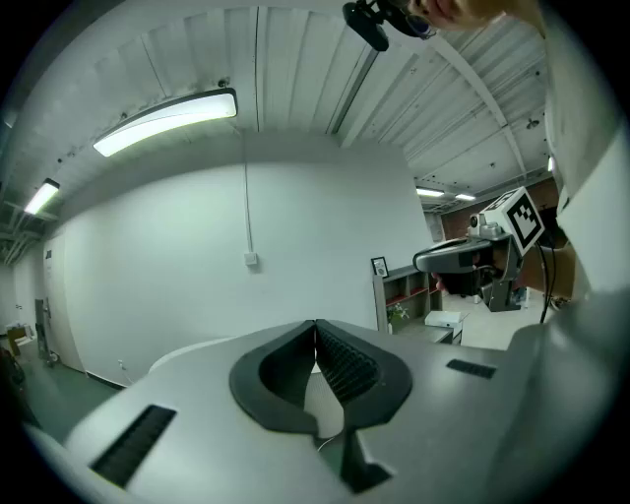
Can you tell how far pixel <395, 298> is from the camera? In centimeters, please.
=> 127 centimeters.
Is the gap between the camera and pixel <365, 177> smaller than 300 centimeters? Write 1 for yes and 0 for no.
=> 1
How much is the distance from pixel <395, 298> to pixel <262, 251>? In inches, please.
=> 49 inches.
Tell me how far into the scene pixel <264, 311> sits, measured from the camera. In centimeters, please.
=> 106 centimeters.
